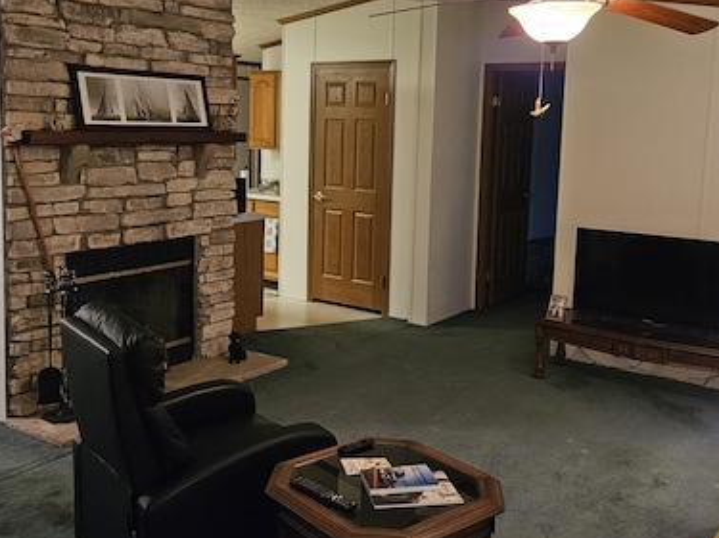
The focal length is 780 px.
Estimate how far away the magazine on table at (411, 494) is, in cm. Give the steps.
Endpoints: (369, 499), (456, 487)
True size ≈ 24.6 cm
Size in pixels = √((456 − 369)² + (499 − 487)²) = 88 px
Distance = focal length × true size ÷ size in pixels = 780 × 24.6 ÷ 88 = 218.0 cm
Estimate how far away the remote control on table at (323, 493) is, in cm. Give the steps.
Endpoints: (291, 479), (355, 511)
True size ≈ 19.9 cm
Size in pixels = √((355 − 291)² + (511 − 479)²) = 72 px
Distance = focal length × true size ÷ size in pixels = 780 × 19.9 ÷ 72 = 215.6 cm
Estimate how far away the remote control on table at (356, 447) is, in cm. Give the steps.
Endpoints: (337, 453), (374, 442)
True size ≈ 12.5 cm
Size in pixels = √((374 − 337)² + (453 − 442)²) = 39 px
Distance = focal length × true size ÷ size in pixels = 780 × 12.5 ÷ 39 = 250.0 cm
